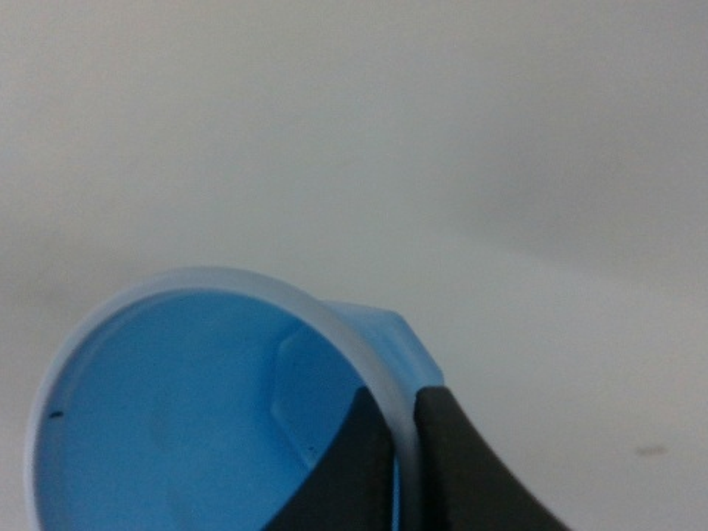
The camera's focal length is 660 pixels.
What's the z-distance of pixel (58, 133) from the camera?
=> About 30 cm
Estimate how far pixel (391, 289) lies from pixel (282, 375) in the physical scene.
=> About 9 cm
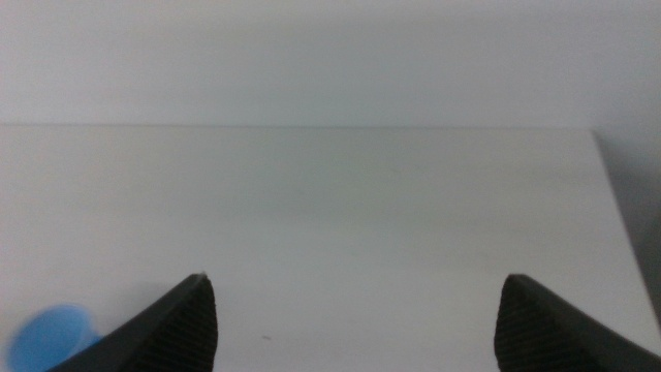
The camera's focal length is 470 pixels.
What's the z-distance of pixel (549, 226) from the camera?
=> About 54 cm
Estimate how far pixel (69, 67) lies from pixel (484, 37) in the physical scene.
=> About 59 cm
